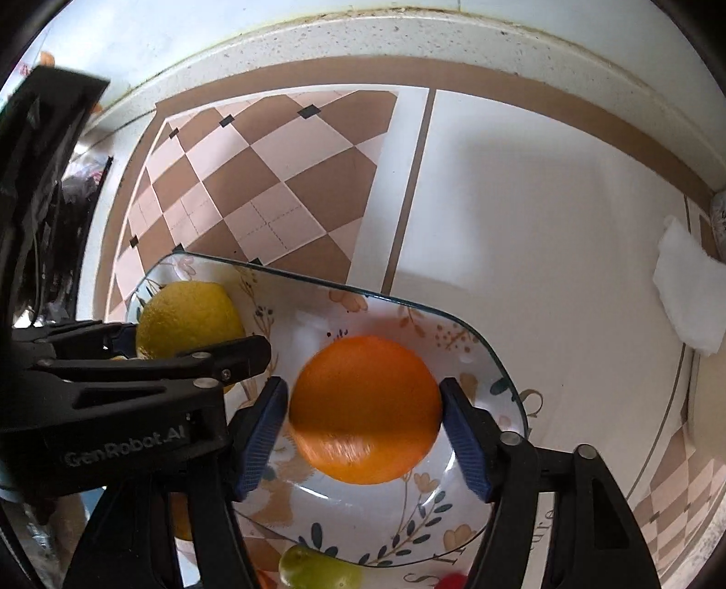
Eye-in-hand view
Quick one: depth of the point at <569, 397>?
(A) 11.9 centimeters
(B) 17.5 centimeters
A
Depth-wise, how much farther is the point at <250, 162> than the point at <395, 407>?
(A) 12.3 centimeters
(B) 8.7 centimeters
B
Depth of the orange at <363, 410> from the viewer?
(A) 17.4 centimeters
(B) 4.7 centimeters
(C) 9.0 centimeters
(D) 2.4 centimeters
C
